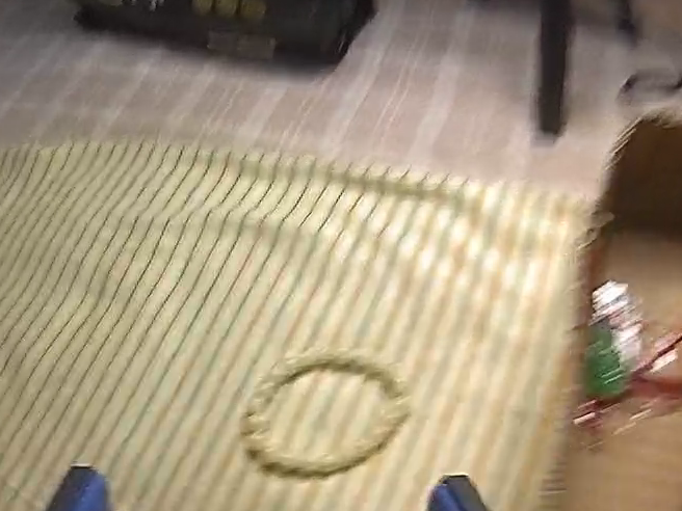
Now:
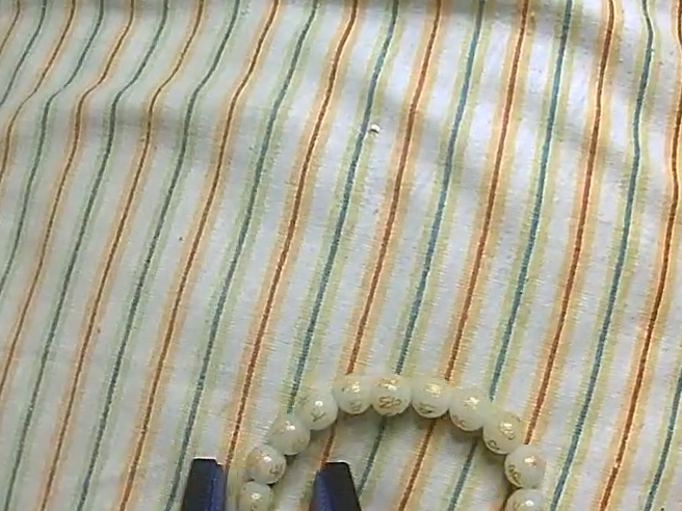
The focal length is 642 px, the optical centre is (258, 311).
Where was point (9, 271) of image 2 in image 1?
[176, 287]
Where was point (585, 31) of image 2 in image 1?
[467, 206]
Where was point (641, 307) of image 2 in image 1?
[473, 327]
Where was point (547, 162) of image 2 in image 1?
[436, 263]
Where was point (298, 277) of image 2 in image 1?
[316, 302]
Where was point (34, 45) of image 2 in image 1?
[202, 182]
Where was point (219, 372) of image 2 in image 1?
[276, 338]
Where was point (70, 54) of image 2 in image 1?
[221, 190]
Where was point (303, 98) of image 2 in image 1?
[332, 226]
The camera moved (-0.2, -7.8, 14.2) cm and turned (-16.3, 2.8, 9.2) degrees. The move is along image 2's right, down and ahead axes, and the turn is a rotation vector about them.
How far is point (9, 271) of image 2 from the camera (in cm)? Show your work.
In image 1: (176, 287)
Lens distortion: too large to triangulate
Estimated depth ≈ 14.4 cm
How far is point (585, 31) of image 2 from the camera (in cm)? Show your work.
In image 1: (467, 206)
Lens distortion: too large to triangulate
Estimated depth ≈ 11.4 cm
